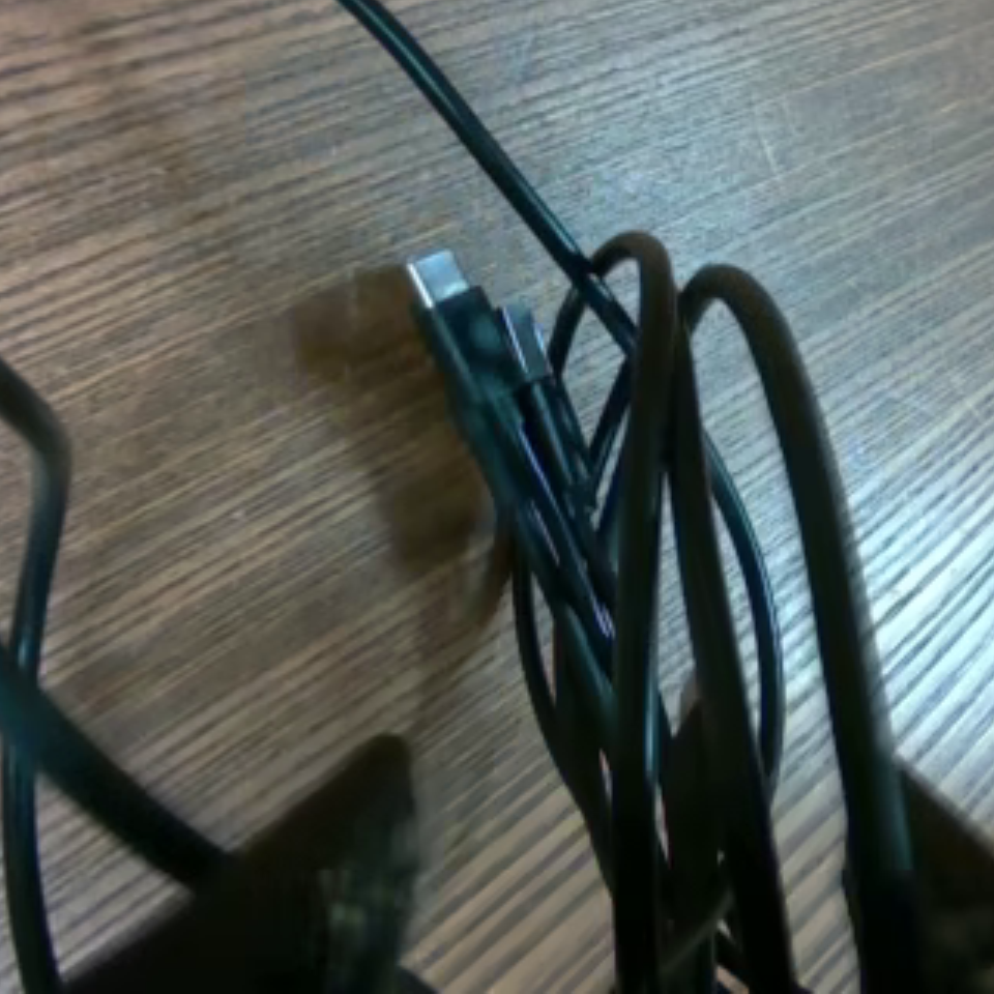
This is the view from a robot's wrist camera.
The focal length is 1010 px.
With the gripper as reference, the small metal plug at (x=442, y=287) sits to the left.
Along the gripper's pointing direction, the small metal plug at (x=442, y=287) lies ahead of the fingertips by 8.0 cm.
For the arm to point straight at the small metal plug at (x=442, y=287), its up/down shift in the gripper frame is 2.4 cm up.
